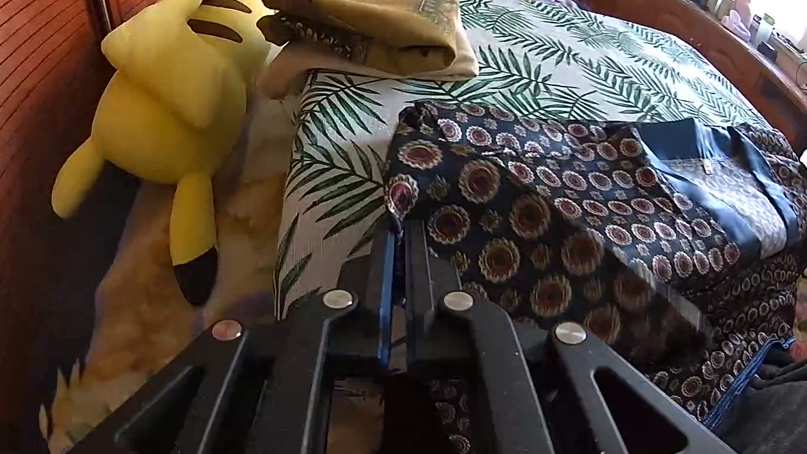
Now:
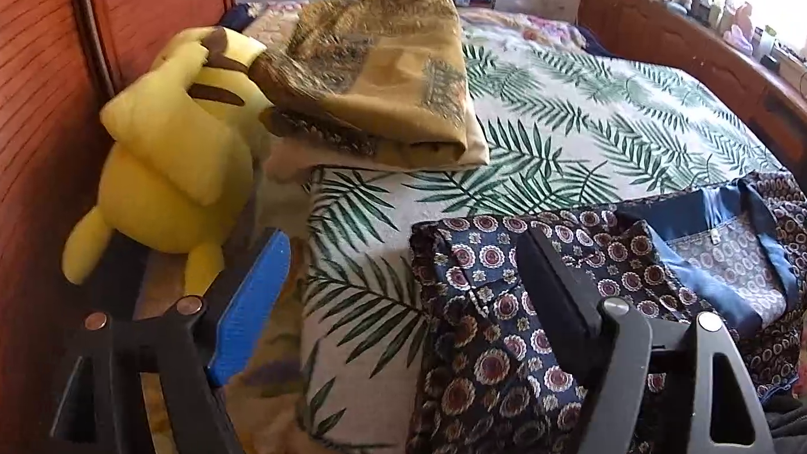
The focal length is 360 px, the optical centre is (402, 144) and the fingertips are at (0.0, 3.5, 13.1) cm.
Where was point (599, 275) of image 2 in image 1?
[589, 168]
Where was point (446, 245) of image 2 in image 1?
[432, 118]
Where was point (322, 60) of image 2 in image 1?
out of view
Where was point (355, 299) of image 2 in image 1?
[339, 179]
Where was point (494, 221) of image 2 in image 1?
[481, 108]
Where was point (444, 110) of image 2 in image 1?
[435, 18]
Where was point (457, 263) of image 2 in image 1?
[443, 136]
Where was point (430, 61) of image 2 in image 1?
out of view
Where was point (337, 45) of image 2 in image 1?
out of view
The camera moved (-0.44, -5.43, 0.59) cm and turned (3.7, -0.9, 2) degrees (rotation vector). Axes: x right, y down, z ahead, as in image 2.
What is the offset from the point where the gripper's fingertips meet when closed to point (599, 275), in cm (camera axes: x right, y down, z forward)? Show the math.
Same point in image 1: (589, 168)
Lens distortion: too large to triangulate
Depth by eye ≈ 18.2 cm
Right of the camera ≈ 11.8 cm
Down from the camera ≈ 7.8 cm
From the fingertips = (right, down, depth) − fingertips = (11.8, 7.8, 18.2) − (0.0, 3.5, 13.1) = (11.8, 4.3, 5.1) cm
Between the fingers? no
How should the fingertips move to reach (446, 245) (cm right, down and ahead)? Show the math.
Same point in image 1: (432, 118)
Lens distortion: small
Without the rotation = (432, 118) rotated by (-3.7, 0.9, -2) degrees = (437, 140)
Parallax in y = 140 − 245 = -105 px
Pixels from centre = 140 − 144 = -4 px
Depth = (focal length × move down − pixels from centre × move ahead) / parallax = (360 × (-5.43) − (-4) × 0.59) / (-105) = (-1954.8 − (-2.36)) / (-105) = -1952.44 / (-105) = 18.6 cm
Right of the camera ≈ 2.4 cm
Down from the camera ≈ 5.4 cm
From the fingertips = (right, down, depth) − fingertips = (2.4, 5.4, 18.6) − (0.0, 3.5, 13.1) = (2.4, 1.9, 5.5) cm
Between the fingers? no
